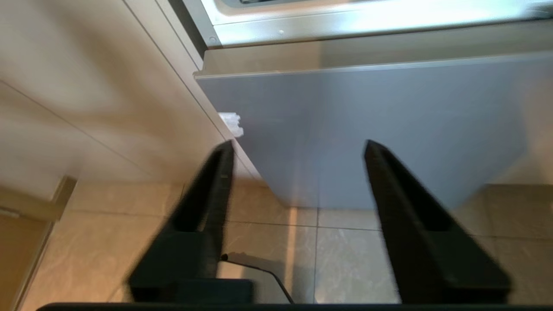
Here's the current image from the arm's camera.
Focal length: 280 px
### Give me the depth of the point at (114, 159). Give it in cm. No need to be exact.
100 centimeters

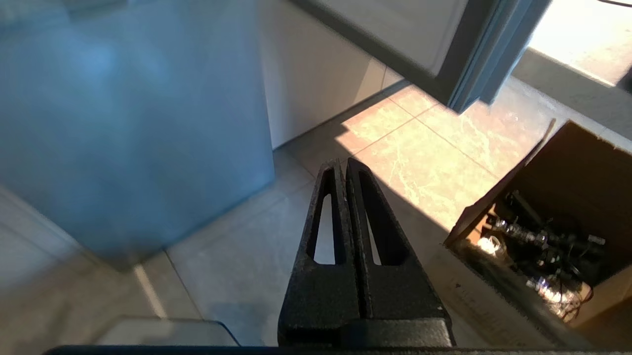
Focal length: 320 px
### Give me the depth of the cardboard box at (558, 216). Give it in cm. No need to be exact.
102 centimeters

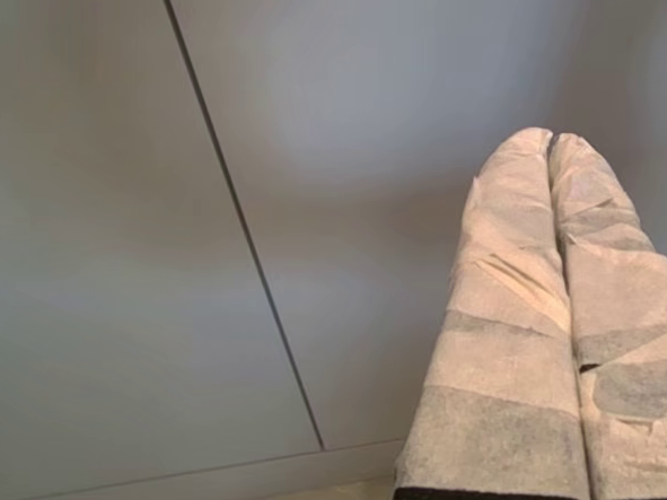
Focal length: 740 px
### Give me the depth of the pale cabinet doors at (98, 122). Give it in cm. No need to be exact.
58 centimeters

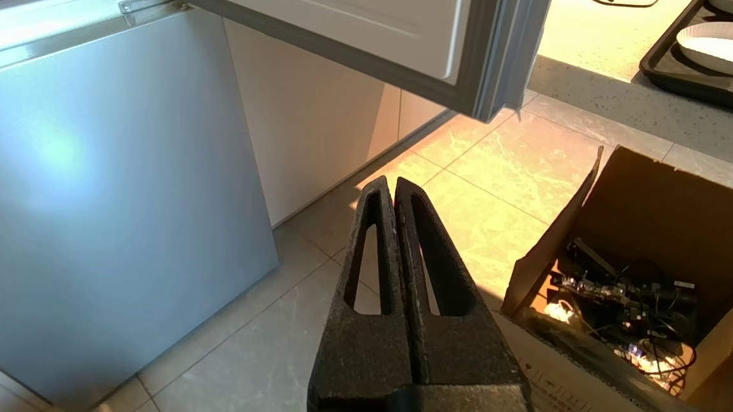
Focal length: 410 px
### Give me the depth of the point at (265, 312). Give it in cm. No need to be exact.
114 centimeters

